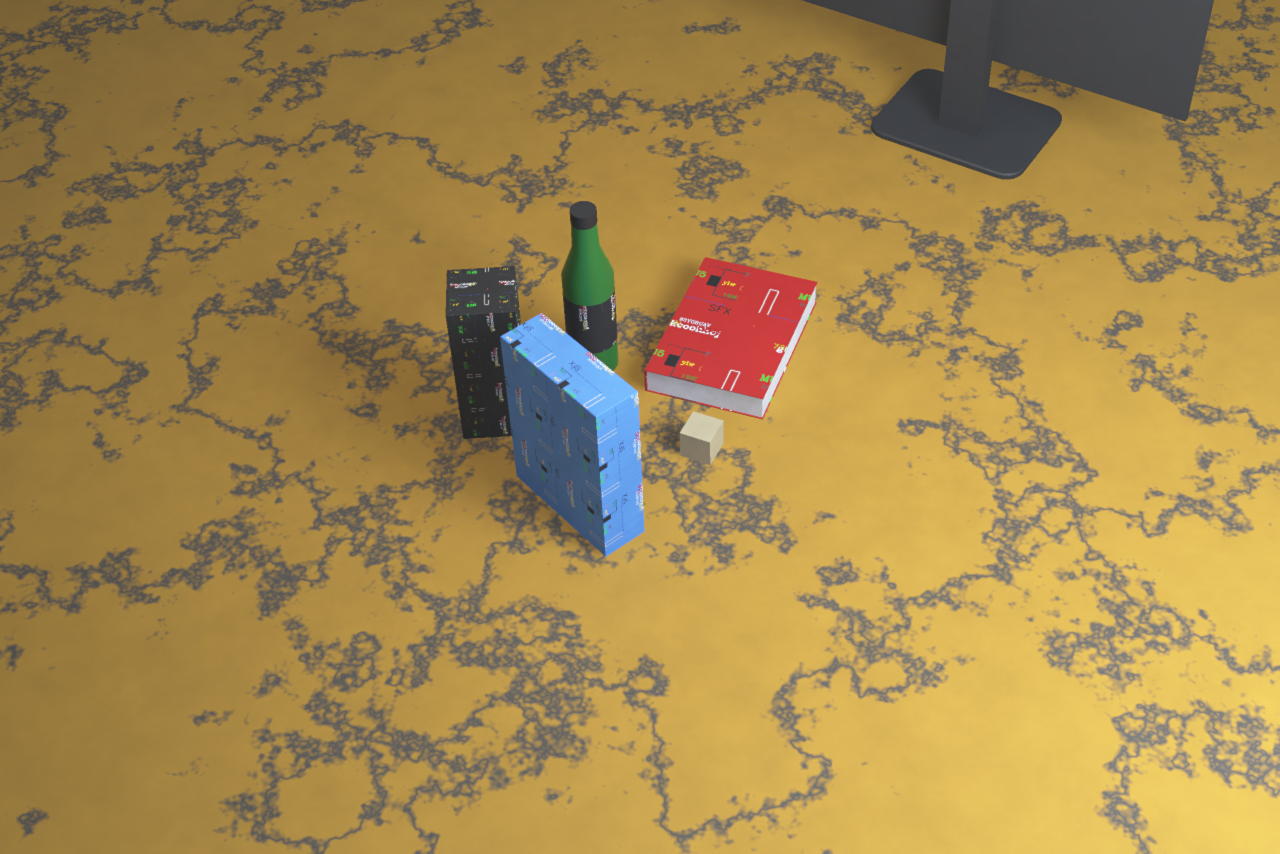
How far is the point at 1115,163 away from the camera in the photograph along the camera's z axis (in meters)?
2.423

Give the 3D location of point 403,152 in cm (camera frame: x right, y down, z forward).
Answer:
(-31.9, -37.1, 248.8)

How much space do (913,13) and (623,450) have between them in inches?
33.82

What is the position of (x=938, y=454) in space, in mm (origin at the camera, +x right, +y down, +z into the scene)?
(335, 31, 2070)

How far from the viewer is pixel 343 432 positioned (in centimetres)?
212.4

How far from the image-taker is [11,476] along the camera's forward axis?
209.2cm

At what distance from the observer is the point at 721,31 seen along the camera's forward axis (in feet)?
8.739

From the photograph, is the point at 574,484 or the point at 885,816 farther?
the point at 574,484

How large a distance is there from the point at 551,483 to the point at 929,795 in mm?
529

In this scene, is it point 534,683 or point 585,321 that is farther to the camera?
point 585,321

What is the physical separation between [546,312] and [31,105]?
87.1 centimetres

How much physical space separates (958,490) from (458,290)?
591mm

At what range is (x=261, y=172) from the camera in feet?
8.096

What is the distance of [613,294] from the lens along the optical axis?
210.6 cm

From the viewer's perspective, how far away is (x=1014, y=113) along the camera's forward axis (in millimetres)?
2489

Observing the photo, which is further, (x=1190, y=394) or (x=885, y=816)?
(x=1190, y=394)

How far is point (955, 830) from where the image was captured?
1.734m
